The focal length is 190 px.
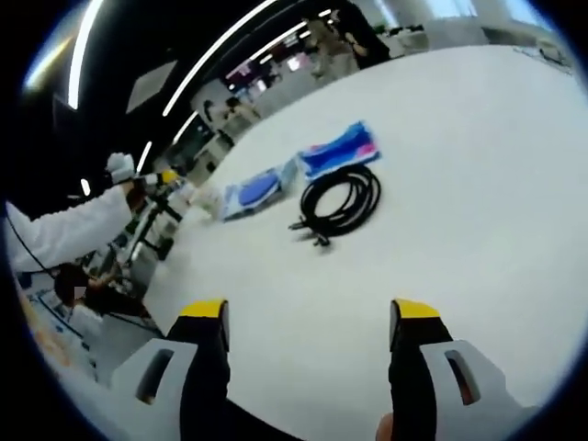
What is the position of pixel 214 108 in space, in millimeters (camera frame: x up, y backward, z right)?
(2016, -3031, -1722)

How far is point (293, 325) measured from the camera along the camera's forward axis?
0.174m

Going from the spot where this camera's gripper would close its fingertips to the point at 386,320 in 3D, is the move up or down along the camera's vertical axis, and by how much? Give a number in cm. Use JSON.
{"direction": "down", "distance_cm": 3.0}

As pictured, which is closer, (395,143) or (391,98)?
(395,143)

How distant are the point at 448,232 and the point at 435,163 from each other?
0.101 m

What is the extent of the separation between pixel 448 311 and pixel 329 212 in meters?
0.185

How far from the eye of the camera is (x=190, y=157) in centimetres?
430.2

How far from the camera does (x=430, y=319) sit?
0.233 ft

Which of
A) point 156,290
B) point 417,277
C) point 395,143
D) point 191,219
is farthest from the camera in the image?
point 191,219

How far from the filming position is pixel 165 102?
3320mm

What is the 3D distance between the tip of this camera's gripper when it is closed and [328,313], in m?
0.053

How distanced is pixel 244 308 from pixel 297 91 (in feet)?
3.878

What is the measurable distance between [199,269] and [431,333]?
1.361 feet

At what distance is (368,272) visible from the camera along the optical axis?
0.556ft

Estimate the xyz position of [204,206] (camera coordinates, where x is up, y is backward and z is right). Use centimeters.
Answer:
(2.2, -46.3, -26.3)

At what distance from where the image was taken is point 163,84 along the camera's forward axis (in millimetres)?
2267

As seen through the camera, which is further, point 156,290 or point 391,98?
point 156,290

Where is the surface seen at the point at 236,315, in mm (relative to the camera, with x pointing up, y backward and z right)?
(-135, -223, -91)

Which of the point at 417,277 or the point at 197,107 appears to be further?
the point at 197,107

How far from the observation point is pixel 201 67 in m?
3.181

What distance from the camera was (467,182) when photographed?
0.507 ft

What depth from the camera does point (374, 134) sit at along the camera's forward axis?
0.312 m

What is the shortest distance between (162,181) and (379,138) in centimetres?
49.6

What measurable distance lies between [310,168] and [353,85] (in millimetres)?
531

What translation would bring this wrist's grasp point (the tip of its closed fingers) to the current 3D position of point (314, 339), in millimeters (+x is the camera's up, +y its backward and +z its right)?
(-59, -25, -2)

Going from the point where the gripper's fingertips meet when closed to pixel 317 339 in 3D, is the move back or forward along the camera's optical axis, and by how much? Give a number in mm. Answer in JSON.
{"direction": "forward", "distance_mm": 23}

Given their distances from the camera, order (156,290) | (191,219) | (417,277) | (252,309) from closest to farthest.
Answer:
(417,277)
(252,309)
(156,290)
(191,219)
